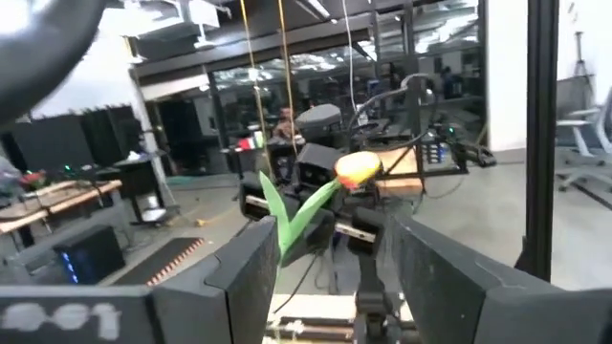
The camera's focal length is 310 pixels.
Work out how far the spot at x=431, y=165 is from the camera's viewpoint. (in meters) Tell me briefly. The camera is 2.17 meters from the spot at x=431, y=165.
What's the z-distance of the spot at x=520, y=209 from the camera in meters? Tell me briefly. Around 3.09 meters.
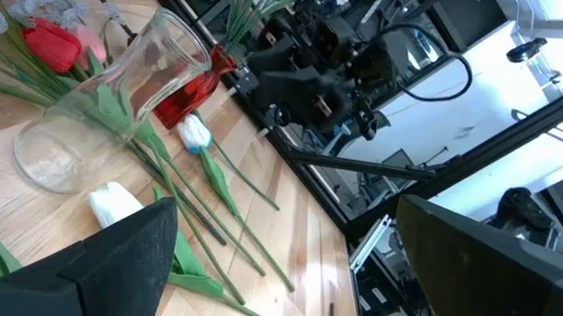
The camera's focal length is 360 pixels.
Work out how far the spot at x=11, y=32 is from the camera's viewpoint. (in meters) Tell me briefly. The camera is 0.27 meters from the spot at x=11, y=32.
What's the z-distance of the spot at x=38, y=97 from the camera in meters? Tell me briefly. Around 0.27 meters.
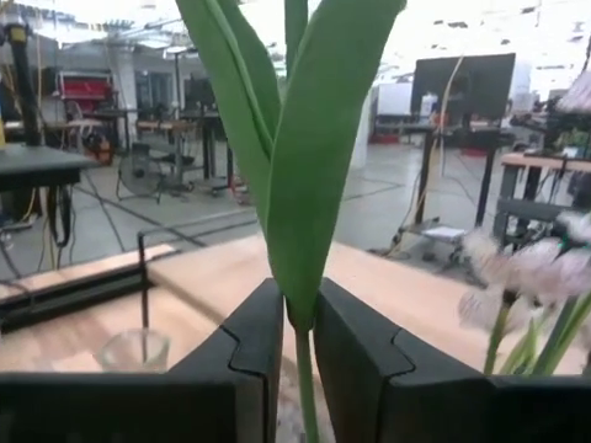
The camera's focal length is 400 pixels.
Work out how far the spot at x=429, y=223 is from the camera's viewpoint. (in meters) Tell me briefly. The camera is 3.57 meters from the spot at x=429, y=223.
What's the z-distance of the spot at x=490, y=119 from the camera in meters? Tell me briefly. Around 2.99 meters.
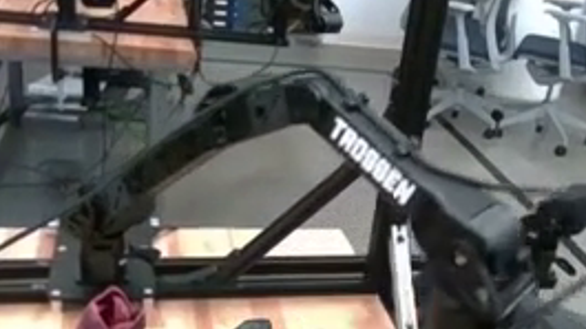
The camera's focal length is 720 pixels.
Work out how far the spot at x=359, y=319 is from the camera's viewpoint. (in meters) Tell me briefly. The camera is 0.92 meters from the spot at x=359, y=319.
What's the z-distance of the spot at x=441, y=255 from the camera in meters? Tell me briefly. Around 0.55 meters.
